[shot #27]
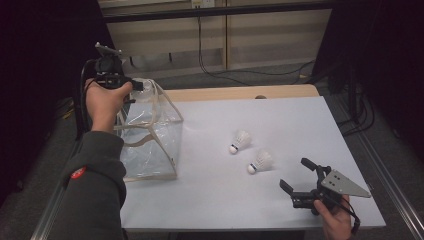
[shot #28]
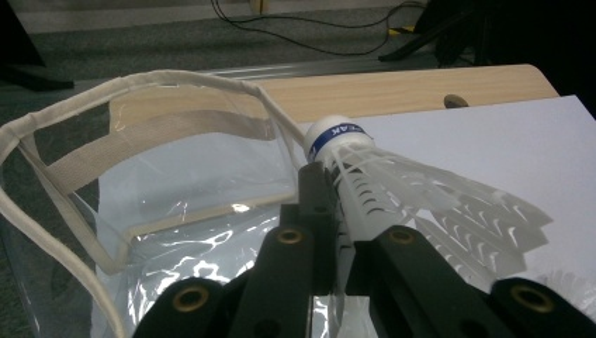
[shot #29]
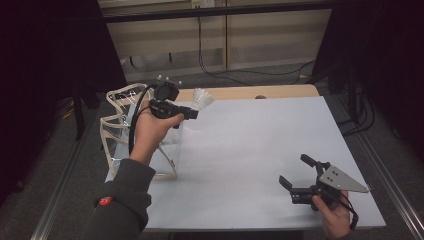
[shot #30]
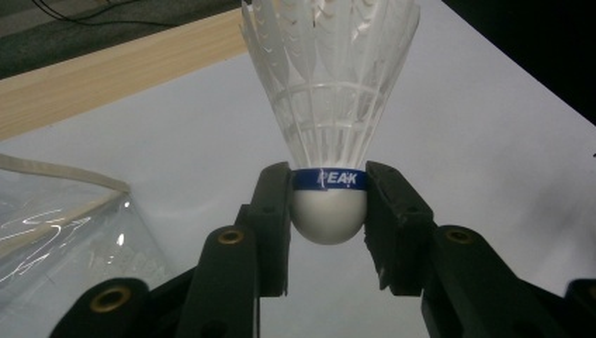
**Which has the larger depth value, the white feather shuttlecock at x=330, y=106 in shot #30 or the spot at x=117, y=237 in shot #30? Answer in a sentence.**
The spot at x=117, y=237 in shot #30 sits farther back.

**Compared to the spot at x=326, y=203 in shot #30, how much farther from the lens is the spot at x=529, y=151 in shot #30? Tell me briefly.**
31.8cm more distance.

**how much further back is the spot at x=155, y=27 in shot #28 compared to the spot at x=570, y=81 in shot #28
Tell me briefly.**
Around 26.6cm, I think.

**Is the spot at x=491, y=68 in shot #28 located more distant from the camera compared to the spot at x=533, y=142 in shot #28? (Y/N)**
Y.

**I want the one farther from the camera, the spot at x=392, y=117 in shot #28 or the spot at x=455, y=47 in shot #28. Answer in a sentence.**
The spot at x=455, y=47 in shot #28 is farther.

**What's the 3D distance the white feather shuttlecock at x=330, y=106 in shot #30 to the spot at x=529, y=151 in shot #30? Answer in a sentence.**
It's about 44.3cm.

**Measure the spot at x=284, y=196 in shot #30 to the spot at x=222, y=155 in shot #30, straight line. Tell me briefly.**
About 25.2cm apart.

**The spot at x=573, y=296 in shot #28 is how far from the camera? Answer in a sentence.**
The spot at x=573, y=296 in shot #28 sits about 38.5cm away.

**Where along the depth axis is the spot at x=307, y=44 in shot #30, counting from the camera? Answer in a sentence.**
It's 7.4cm away.

